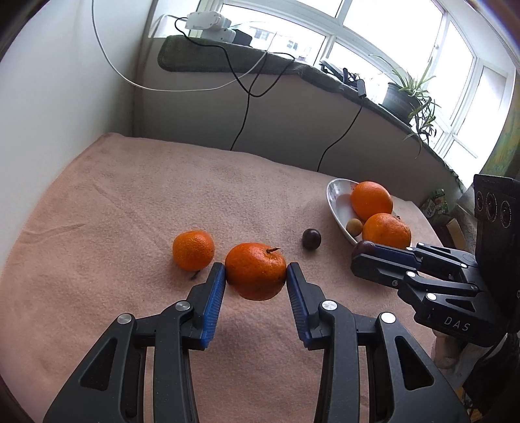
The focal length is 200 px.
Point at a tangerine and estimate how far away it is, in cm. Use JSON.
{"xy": [255, 267], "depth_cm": 11.2}
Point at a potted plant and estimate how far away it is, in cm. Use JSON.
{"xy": [409, 100], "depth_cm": 42.6}
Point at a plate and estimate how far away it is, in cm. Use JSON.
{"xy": [338, 188], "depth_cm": 30.9}
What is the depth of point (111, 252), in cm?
14.9
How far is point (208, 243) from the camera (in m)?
0.164
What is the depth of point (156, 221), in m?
0.191
